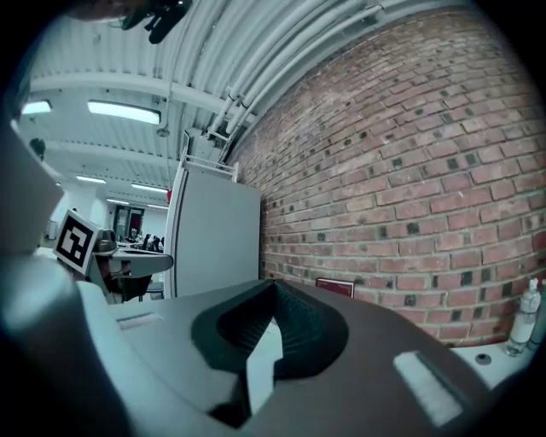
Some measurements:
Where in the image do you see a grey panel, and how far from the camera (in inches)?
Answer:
(217, 240), 26 inches
